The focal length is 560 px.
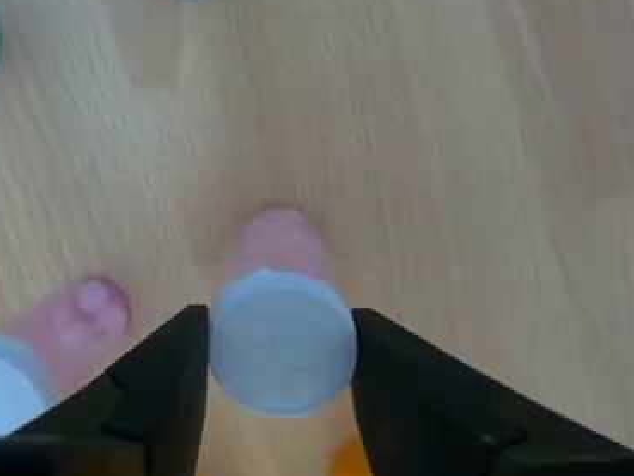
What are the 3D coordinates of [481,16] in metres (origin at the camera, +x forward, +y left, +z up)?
(0.150, -0.041, 0.057)

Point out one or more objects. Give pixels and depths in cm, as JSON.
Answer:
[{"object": "pink bottle", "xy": [275, 341], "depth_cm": 9.7}]

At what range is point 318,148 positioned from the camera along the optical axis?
155 mm

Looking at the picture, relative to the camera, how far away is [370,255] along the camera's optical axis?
162mm

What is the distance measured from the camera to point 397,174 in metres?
0.158

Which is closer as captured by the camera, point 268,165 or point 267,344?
point 267,344

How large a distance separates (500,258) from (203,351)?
104 mm

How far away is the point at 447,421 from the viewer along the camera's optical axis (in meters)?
0.068

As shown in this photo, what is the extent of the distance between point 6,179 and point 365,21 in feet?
0.367

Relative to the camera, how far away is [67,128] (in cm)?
15.1

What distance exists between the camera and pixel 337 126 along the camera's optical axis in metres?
0.154

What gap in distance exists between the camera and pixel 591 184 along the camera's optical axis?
0.671 feet

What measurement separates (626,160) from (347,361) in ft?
0.493

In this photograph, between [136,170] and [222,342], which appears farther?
[136,170]

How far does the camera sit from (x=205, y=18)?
0.482 ft

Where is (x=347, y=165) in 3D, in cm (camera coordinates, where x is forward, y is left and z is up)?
(15.7, -0.8, 2.0)

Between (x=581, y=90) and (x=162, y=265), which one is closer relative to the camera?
(x=162, y=265)

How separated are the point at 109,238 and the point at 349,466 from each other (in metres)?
0.099
